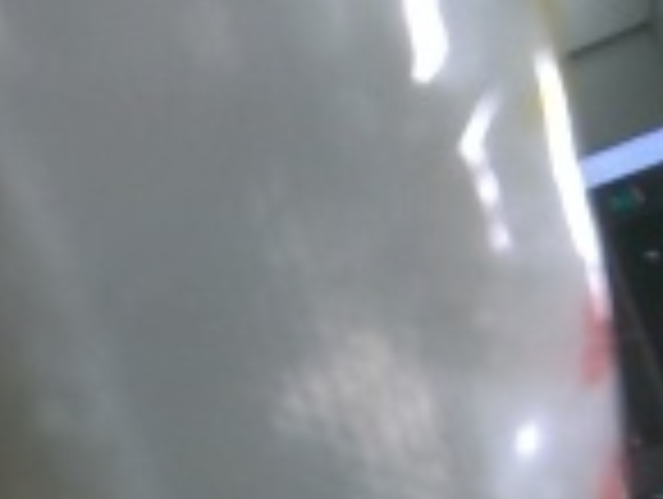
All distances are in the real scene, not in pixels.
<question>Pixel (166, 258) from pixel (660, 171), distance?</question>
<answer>About 240 centimetres apart.</answer>
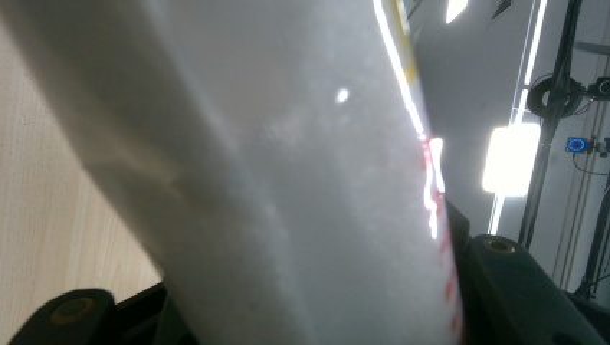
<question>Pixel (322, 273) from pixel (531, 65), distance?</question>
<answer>About 198 centimetres apart.</answer>
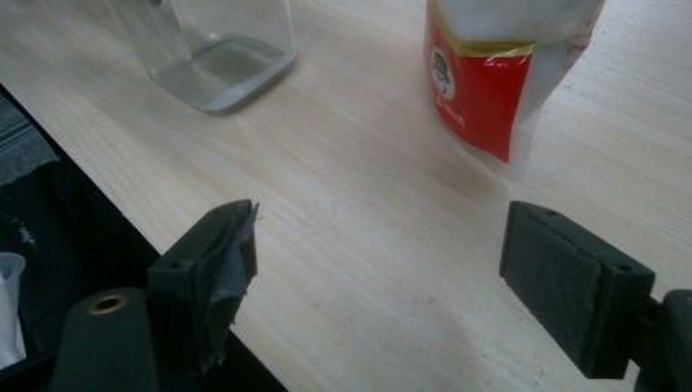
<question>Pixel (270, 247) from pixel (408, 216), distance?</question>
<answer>About 6 centimetres apart.</answer>
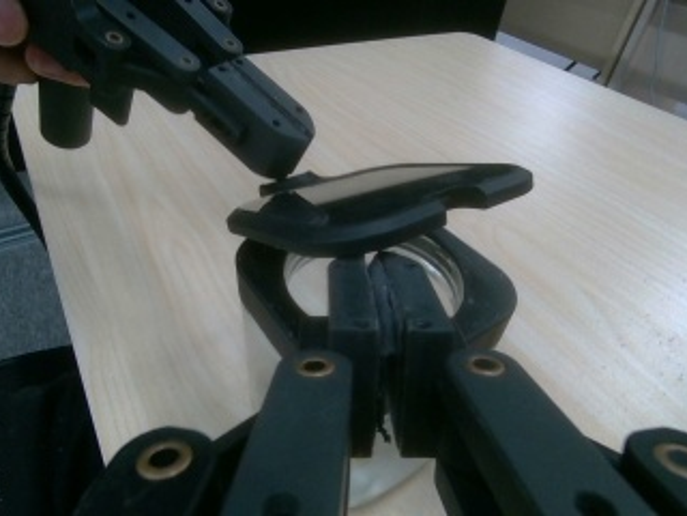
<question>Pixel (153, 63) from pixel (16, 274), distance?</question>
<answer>About 115 centimetres apart.</answer>
